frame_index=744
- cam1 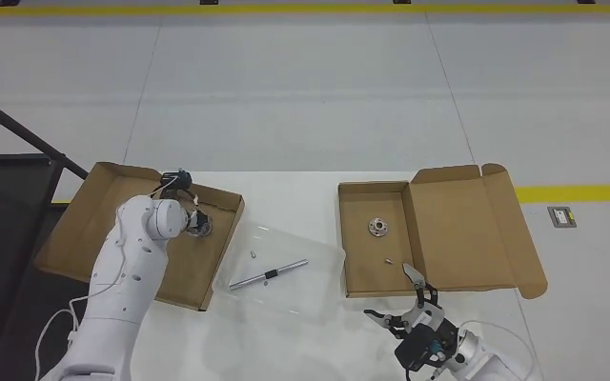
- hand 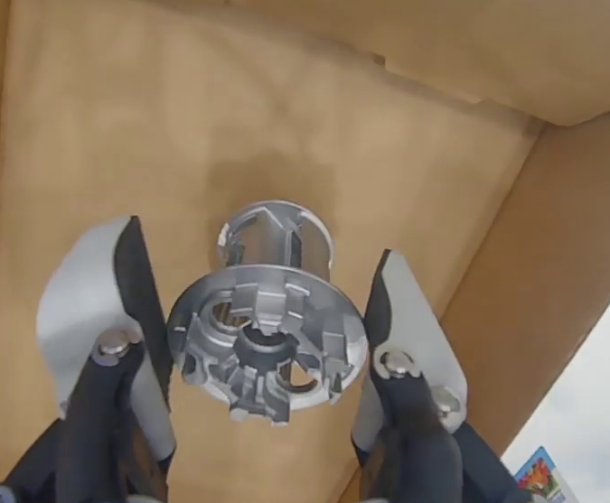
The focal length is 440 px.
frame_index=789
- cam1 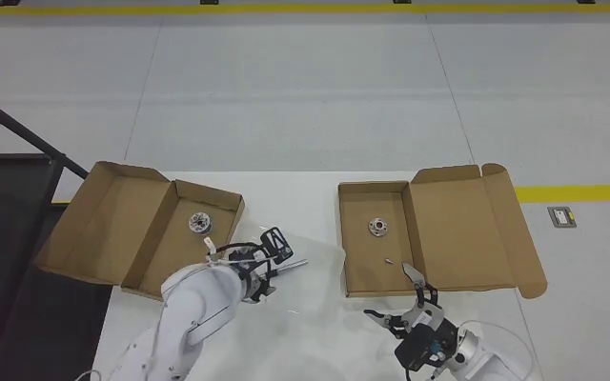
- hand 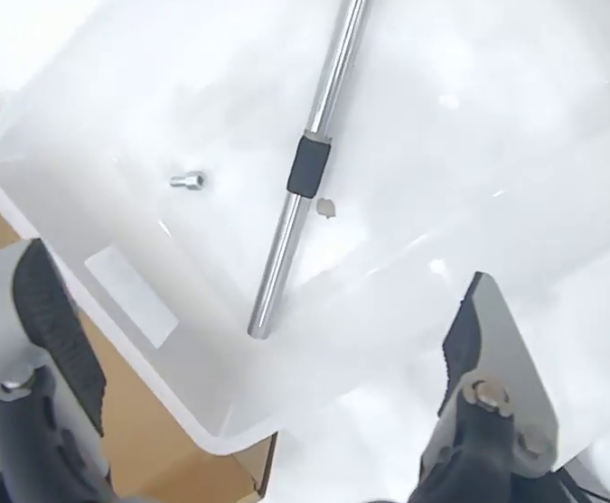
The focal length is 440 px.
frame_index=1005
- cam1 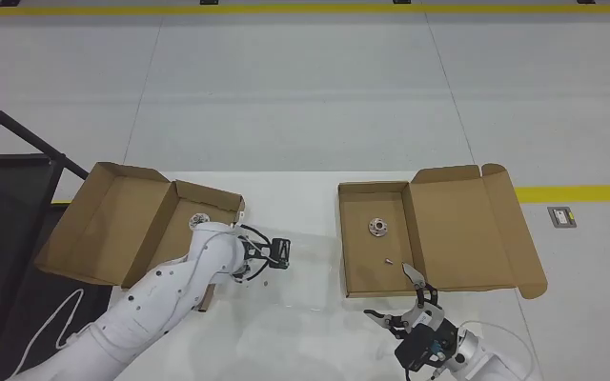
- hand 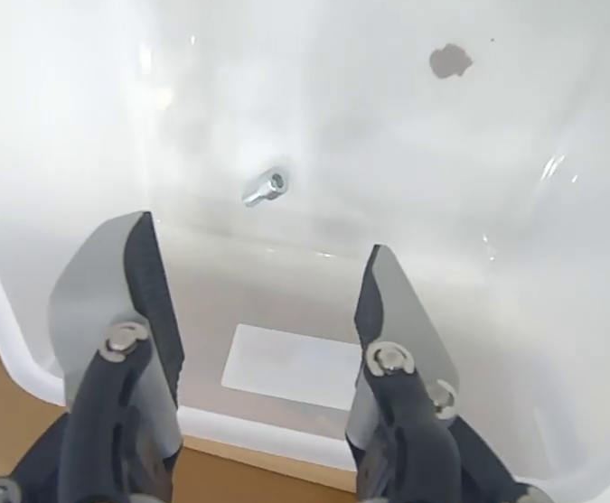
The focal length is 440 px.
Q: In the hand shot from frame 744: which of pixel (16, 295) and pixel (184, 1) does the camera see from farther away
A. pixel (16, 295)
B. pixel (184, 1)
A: A.
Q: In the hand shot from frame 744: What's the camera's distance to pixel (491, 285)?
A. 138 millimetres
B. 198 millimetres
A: B.
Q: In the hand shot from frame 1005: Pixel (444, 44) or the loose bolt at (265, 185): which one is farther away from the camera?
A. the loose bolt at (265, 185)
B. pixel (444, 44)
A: A.
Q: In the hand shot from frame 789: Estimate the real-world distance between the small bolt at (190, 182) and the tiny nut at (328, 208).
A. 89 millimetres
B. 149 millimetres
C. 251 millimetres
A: A.
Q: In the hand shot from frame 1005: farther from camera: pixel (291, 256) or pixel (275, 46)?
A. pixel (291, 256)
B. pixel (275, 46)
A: A.
